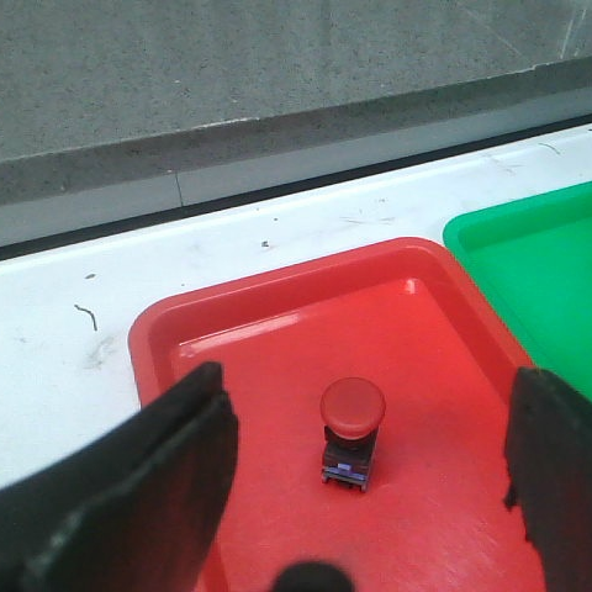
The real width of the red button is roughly four centimetres.
